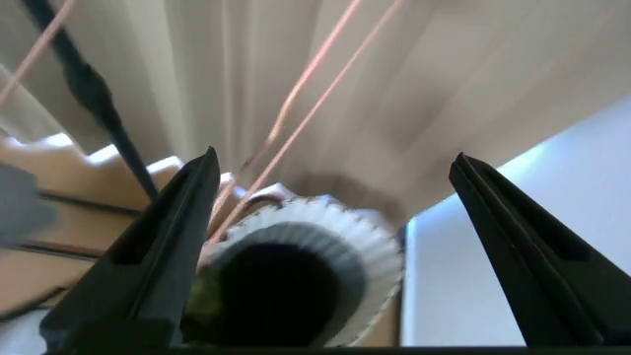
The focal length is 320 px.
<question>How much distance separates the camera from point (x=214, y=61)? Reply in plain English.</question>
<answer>Estimated at 67.9 centimetres.</answer>
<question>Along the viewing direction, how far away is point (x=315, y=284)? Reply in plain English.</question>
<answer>It's about 101.9 centimetres away.</answer>
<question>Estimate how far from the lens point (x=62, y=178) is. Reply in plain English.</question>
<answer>That's 98.5 centimetres.</answer>
